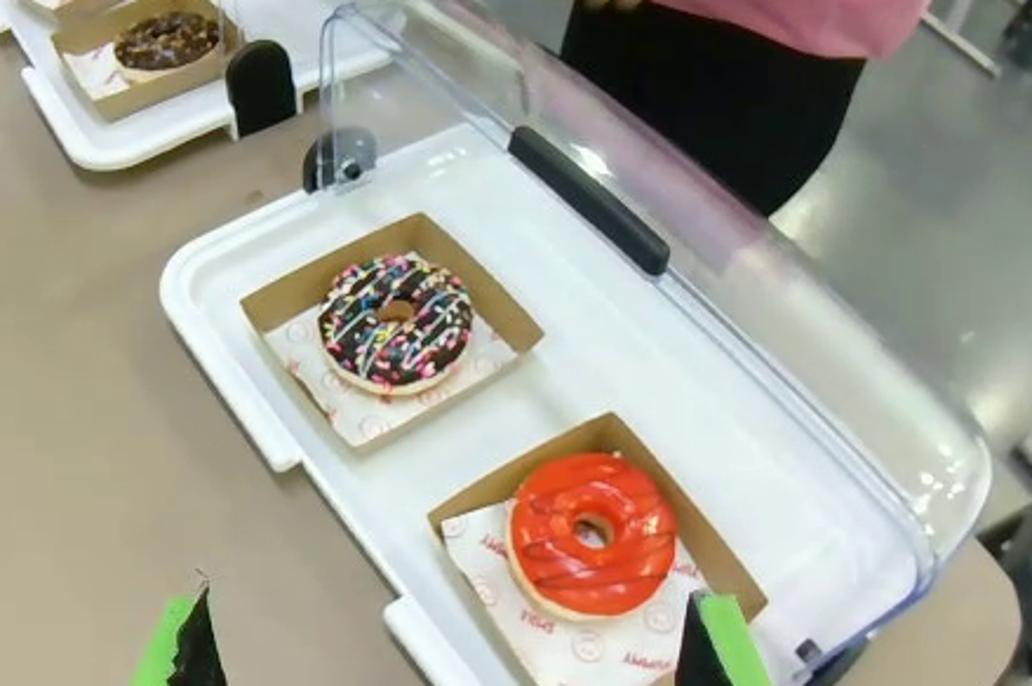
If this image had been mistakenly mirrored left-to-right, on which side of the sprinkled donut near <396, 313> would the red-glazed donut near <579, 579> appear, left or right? left
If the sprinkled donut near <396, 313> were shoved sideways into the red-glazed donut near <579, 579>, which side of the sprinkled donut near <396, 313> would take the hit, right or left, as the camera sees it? right
